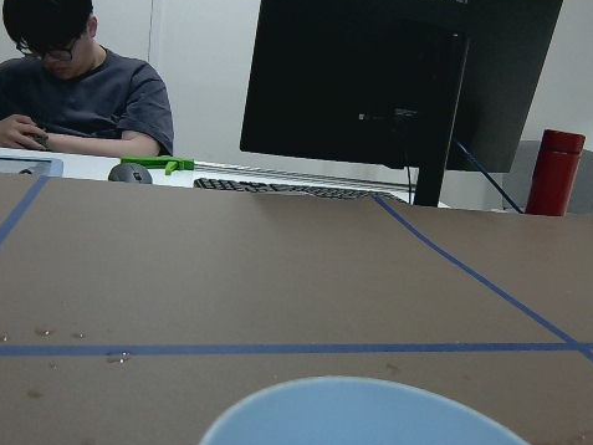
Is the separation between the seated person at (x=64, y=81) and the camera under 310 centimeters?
Yes
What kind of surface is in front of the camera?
A brown tabletop marked with tape lines
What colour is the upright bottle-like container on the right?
Dark red
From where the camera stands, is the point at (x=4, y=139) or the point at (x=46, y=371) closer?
point at (x=46, y=371)
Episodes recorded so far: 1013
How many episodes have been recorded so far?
So far, 1013 episodes have been recorded.
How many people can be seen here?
One
